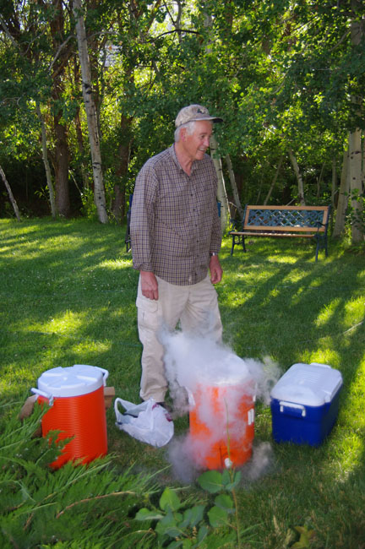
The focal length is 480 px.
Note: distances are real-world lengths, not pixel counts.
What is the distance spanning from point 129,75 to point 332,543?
1158cm

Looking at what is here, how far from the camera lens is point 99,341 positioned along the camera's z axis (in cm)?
428

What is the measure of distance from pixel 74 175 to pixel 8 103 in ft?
19.4

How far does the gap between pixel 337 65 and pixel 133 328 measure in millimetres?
5154

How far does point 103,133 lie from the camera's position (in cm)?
1570

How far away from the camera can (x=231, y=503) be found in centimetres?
111

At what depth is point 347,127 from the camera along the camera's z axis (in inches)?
290

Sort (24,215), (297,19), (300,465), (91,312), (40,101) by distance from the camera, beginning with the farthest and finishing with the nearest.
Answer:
1. (24,215)
2. (40,101)
3. (297,19)
4. (91,312)
5. (300,465)

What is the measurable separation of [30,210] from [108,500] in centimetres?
1773

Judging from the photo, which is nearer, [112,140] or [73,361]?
[73,361]

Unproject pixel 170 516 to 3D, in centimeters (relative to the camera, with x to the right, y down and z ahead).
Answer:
(-3, 53, 105)

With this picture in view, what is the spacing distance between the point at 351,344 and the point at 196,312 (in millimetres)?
1785

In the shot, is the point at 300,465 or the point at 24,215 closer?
the point at 300,465

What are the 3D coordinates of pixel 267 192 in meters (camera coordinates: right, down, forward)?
(2.63, -2.55, 14.78)

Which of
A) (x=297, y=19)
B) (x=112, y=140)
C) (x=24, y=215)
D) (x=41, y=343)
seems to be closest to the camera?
(x=41, y=343)

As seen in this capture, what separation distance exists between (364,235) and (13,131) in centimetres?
913

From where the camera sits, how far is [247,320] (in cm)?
479

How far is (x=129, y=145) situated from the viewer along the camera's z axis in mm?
14297

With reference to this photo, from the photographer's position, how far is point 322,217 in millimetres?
8375

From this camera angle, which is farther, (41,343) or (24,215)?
(24,215)

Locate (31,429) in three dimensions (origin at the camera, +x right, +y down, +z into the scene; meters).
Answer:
(-0.40, 0.41, 1.25)

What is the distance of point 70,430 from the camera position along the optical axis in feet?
7.30

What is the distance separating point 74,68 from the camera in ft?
48.0
